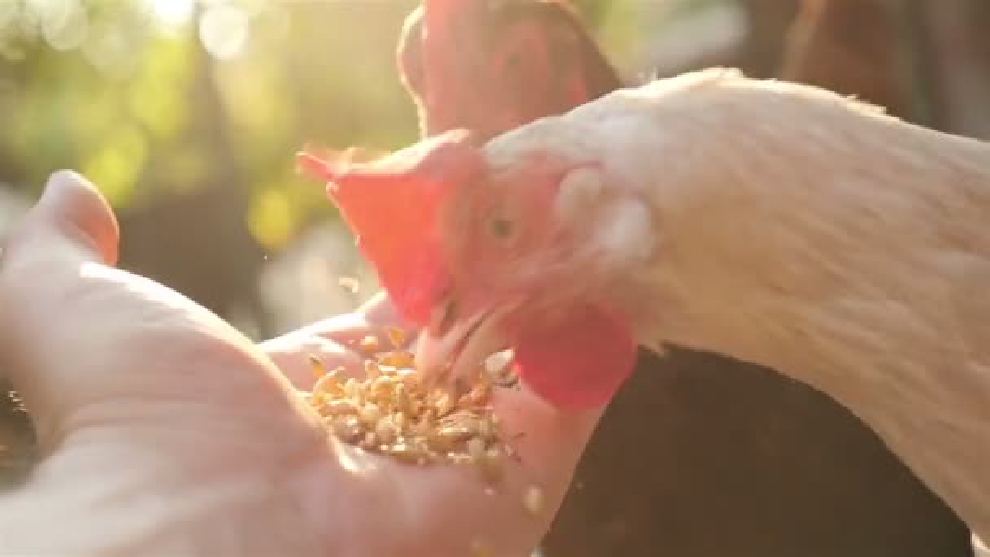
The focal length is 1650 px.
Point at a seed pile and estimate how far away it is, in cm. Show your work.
Location: (411, 411)
Opposite edges: (316, 381), (507, 447)
Apparent size = √((507 − 316)² + (447 − 381)²) = 202 px
Physical size ≈ 5.5 cm
Distance = focal length × physical size ÷ apparent size = 1650 × 5.5 ÷ 202 = 44.9 cm
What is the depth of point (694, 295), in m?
0.401
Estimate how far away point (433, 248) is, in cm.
40.4
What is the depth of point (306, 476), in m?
0.396
